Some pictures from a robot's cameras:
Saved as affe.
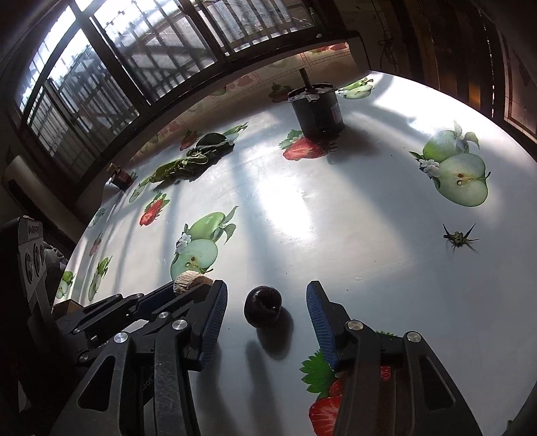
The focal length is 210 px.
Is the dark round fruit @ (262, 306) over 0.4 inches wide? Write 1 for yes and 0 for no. 1
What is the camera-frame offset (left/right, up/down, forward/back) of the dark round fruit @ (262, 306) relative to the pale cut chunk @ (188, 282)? Right 2.3 inches, down 0.2 inches, back 1.3 inches.
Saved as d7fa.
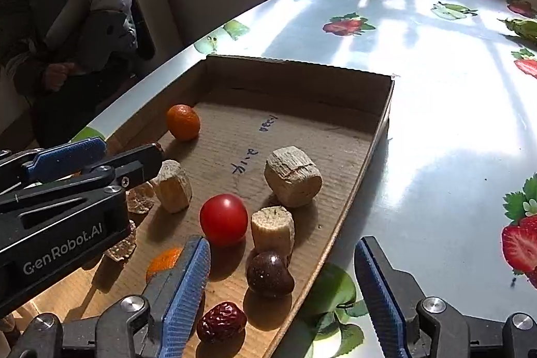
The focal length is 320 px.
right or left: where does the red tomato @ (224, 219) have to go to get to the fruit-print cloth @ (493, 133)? Right.
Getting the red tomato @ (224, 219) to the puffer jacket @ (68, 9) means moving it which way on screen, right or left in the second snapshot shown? Left.
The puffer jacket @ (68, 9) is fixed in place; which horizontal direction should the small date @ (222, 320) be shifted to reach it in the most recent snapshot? Left.
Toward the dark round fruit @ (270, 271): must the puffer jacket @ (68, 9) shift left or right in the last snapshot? Right.
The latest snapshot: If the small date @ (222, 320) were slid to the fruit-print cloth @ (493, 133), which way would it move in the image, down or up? Up.
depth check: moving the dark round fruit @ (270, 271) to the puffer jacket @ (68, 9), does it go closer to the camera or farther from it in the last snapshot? Farther.
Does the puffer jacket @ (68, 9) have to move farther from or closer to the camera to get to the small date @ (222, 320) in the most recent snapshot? Closer.
